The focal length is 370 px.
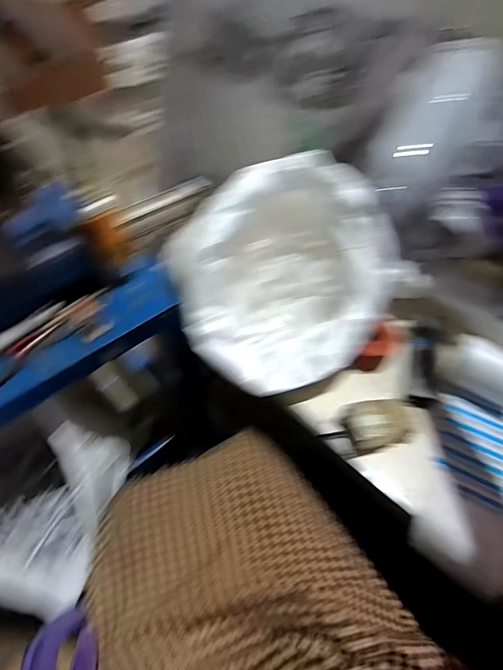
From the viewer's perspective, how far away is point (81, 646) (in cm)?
40.4

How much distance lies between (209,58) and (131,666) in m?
1.003

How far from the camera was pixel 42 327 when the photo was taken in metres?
0.633

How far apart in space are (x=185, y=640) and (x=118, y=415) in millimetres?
764

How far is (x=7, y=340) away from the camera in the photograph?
61.3cm

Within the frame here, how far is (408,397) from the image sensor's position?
2.015 feet

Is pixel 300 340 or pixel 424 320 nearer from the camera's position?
pixel 300 340

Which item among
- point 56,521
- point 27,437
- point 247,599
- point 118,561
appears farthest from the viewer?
point 27,437

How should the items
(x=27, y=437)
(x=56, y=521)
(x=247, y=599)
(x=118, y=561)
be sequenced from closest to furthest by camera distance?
(x=247, y=599) → (x=118, y=561) → (x=56, y=521) → (x=27, y=437)

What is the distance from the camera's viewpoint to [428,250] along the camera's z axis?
0.637m

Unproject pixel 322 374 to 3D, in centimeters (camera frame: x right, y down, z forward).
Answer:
(11.5, 6.4, 60.2)

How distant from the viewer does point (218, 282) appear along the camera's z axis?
0.619 metres

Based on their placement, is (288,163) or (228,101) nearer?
(288,163)

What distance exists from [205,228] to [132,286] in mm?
188

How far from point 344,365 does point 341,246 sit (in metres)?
0.202

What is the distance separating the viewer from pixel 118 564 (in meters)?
0.480

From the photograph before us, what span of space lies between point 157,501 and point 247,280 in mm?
385

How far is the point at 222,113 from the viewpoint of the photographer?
33.78 inches

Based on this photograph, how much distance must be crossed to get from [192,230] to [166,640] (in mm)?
576

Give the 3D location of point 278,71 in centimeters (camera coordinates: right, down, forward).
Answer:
(5.2, -51.5, 72.4)

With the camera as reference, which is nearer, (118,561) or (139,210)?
(118,561)

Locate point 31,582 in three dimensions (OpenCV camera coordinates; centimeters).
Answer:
(-37.0, 41.5, 62.2)

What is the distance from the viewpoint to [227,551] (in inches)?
19.02
